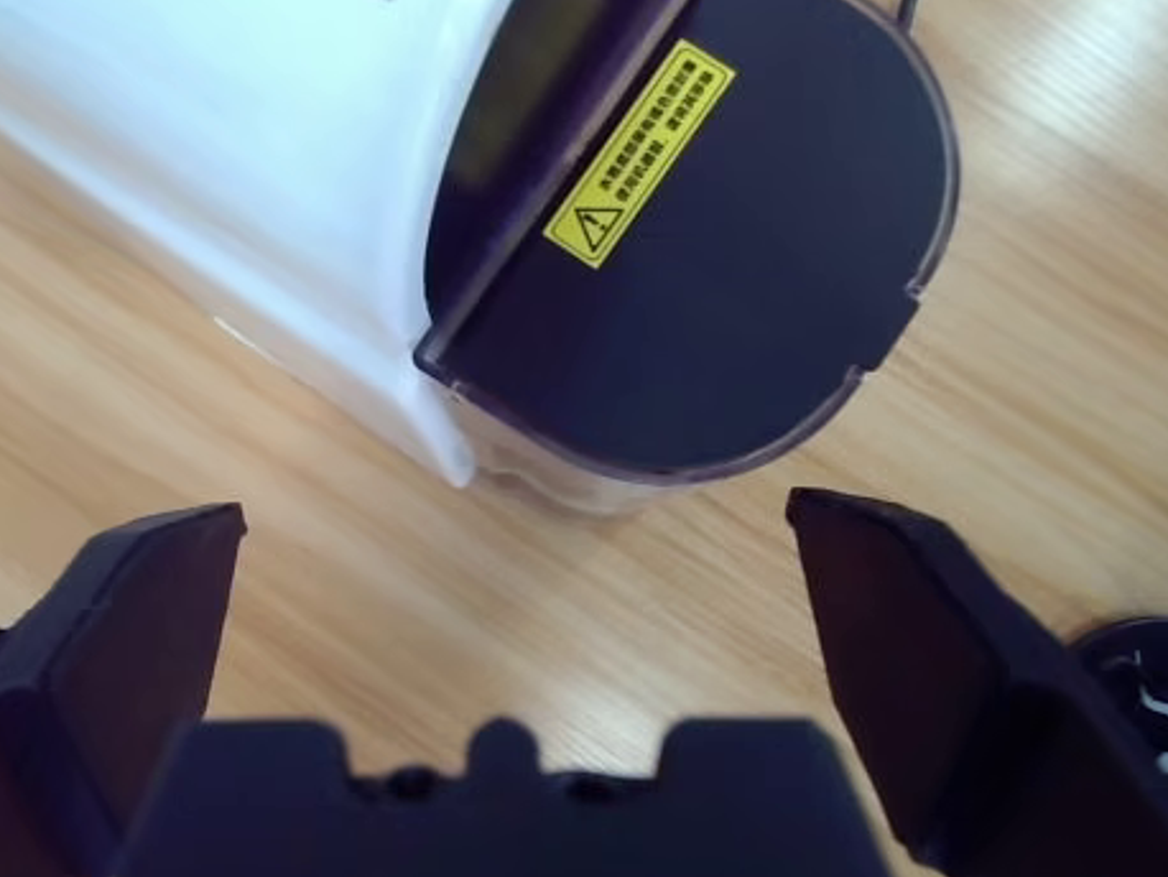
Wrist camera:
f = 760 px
### How long is the yellow warning sticker at pixel 641,151 in actual size? Measure in centimeters. Roughly is fine. Reply in plain English.
The span of the yellow warning sticker at pixel 641,151 along its longest direction is 4 cm.

### How far from the camera would you say the yellow warning sticker at pixel 641,151 is? Measure in centimeters. Roughly is fine. Reply in plain English.
The yellow warning sticker at pixel 641,151 has a depth from the camera of 14 cm.

